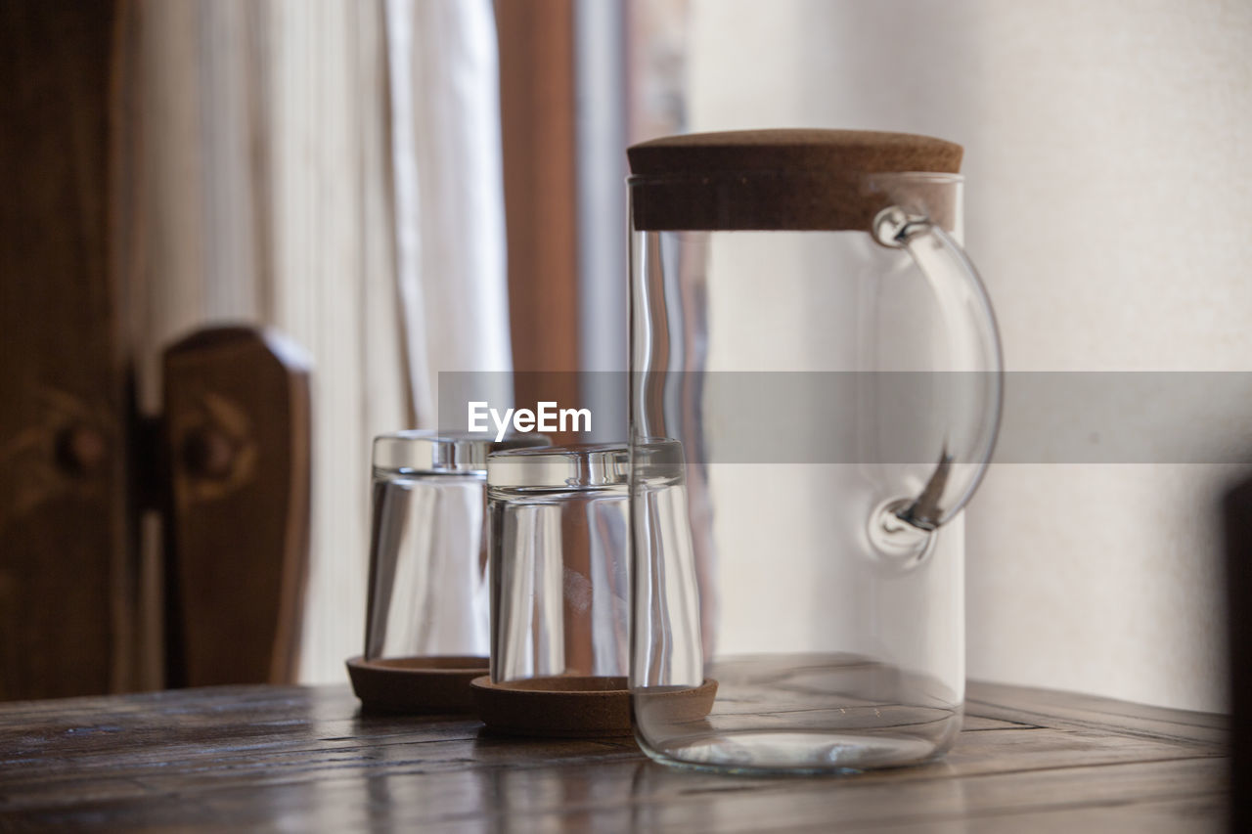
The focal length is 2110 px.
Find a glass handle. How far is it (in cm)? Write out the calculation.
Pixel: (965, 396)
Opposite edges: (925, 548), (951, 236)
Apparent size = √((951 − 925)² + (548 − 236)²) = 313 px
True size ≈ 10.1 cm
Distance = focal length × true size ÷ apparent size = 2110 × 10.1 ÷ 313 = 68.1 cm
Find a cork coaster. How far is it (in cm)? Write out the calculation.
Pixel: (572, 705)
Opposite edges: (477, 705), (712, 700)
Apparent size = √((712 − 477)² + (705 − 700)²) = 235 px
True size ≈ 8.8 cm
Distance = focal length × true size ÷ apparent size = 2110 × 8.8 ÷ 235 = 79.0 cm
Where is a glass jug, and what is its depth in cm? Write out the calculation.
Pixel: (804, 446)
Opposite edges: (799, 767), (804, 130)
Apparent size = √((804 − 799)² + (767 − 130)²) = 637 px
True size ≈ 20.8 cm
Distance = focal length × true size ÷ apparent size = 2110 × 20.8 ÷ 637 = 68.9 cm
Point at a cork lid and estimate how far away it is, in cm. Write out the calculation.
Pixel: (777, 177)
Opposite edges: (631, 190), (960, 164)
Apparent size = √((960 − 631)² + (190 − 164)²) = 330 px
True size ≈ 10.8 cm
Distance = focal length × true size ÷ apparent size = 2110 × 10.8 ÷ 330 = 69.1 cm
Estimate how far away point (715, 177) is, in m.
0.694
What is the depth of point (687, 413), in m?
0.701
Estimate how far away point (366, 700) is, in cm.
89.0
